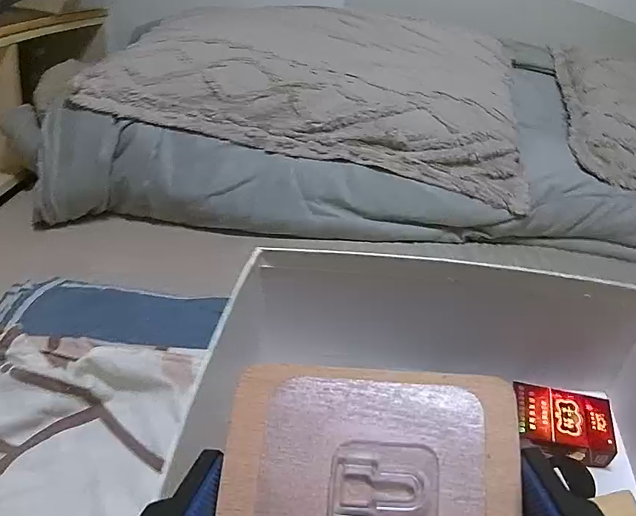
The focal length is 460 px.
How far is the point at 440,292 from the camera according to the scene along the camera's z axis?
30.7 cm

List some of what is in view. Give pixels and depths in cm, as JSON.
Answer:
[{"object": "tan adhesive-hook card", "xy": [371, 486], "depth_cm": 9.2}, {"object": "white box", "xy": [445, 312], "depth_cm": 31.4}]

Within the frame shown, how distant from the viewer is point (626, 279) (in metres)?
0.55

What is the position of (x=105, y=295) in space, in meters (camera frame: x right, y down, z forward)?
(-0.227, 0.032, 0.449)

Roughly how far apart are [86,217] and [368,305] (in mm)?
510

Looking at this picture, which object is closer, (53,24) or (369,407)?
(369,407)

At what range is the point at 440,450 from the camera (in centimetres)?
9.6

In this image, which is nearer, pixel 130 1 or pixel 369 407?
pixel 369 407

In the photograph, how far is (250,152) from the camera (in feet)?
2.00

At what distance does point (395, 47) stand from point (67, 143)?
1.779 ft

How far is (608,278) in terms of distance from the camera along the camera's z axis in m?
0.56

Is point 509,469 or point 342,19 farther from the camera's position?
point 342,19

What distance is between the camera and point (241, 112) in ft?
2.00

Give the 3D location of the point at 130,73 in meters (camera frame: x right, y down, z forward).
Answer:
(-0.280, -0.283, 0.602)

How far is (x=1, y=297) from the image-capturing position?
1.491 feet

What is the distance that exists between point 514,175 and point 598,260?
0.611ft

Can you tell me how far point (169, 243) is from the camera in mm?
584

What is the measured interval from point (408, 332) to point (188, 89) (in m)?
0.48
